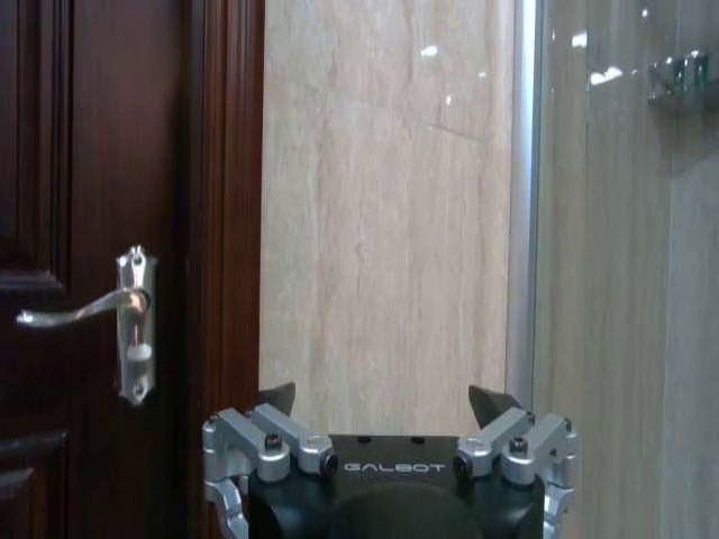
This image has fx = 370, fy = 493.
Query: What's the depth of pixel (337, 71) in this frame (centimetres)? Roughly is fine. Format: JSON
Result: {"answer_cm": 49}
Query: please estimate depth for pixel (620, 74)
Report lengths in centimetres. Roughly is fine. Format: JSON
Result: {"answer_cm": 97}
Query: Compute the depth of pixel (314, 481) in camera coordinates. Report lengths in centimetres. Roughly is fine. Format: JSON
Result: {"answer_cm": 12}
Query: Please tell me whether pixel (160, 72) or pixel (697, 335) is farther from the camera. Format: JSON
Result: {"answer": "pixel (697, 335)"}
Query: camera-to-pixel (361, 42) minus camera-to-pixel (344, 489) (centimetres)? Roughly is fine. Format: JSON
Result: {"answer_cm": 40}
